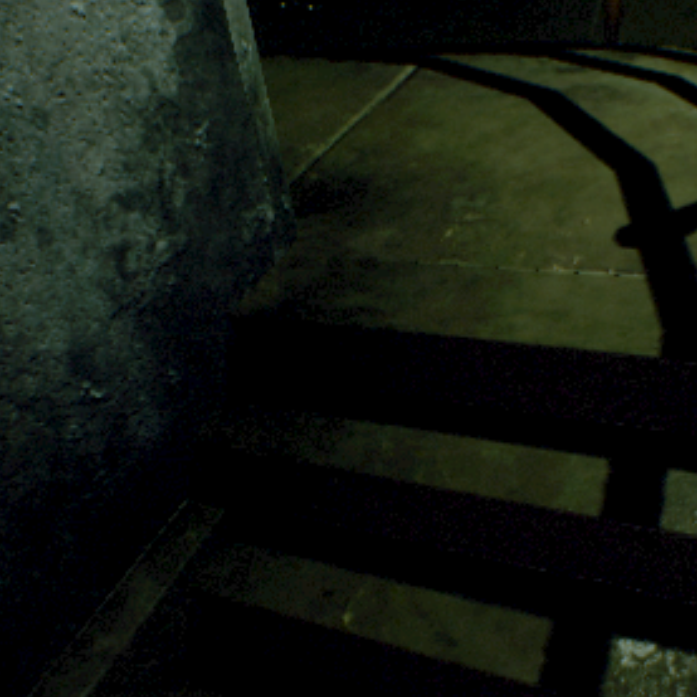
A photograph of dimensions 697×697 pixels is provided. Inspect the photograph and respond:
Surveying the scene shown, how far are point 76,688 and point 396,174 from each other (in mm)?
1550

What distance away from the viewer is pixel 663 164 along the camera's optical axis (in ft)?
6.73

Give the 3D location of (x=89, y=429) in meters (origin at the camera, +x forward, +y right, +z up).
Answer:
(1.48, -0.48, -0.16)

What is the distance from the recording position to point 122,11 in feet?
4.84

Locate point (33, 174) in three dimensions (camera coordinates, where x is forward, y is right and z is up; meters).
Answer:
(1.33, -0.50, 0.27)

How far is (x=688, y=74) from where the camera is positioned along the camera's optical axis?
2525 millimetres

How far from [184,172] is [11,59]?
43 centimetres

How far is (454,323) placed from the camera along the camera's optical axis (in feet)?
5.36

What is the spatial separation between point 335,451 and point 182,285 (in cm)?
46

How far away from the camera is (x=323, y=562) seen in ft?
5.26

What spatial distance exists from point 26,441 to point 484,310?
902mm

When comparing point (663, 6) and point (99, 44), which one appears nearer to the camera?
point (99, 44)

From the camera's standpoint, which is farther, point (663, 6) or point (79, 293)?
point (663, 6)

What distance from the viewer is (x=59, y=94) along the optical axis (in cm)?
136

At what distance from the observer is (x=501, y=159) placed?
2.26 m

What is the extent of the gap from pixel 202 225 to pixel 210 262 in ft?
0.27

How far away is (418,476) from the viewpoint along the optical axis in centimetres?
152

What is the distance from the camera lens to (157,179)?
159cm

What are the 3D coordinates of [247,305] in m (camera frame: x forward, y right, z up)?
(1.85, -0.23, 0.09)

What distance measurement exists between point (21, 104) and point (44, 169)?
100 mm
